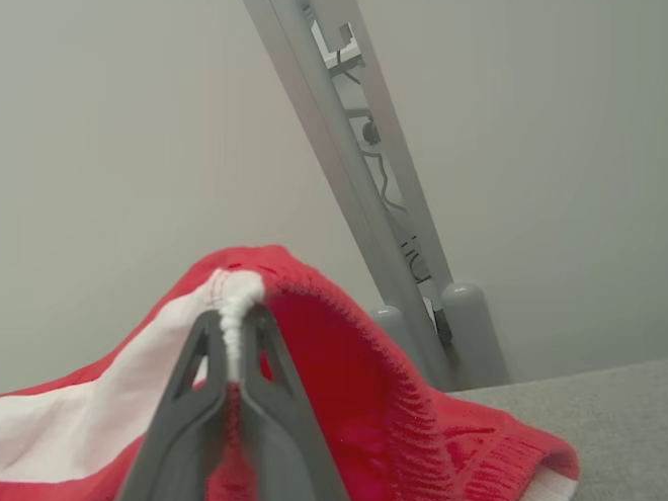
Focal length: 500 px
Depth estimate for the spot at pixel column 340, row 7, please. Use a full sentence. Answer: The z-distance from the camera to the spot at pixel column 340, row 7 is 36.5 centimetres.
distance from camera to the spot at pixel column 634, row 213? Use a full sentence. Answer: The photo places the spot at pixel column 634, row 213 at a depth of 42.9 centimetres.
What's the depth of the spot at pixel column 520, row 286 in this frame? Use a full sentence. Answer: Seen from the camera, the spot at pixel column 520, row 286 lies at a depth of 48.5 centimetres.
